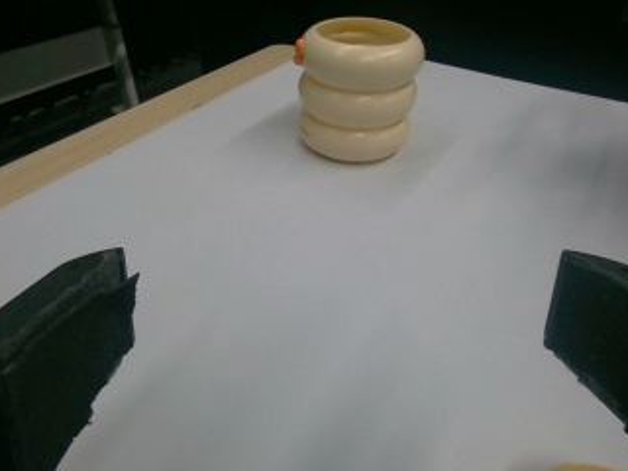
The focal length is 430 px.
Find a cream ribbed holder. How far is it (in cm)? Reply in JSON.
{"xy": [360, 55], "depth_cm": 31.4}
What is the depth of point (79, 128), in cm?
173.7
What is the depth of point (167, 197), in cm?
33.7
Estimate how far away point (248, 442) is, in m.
0.199
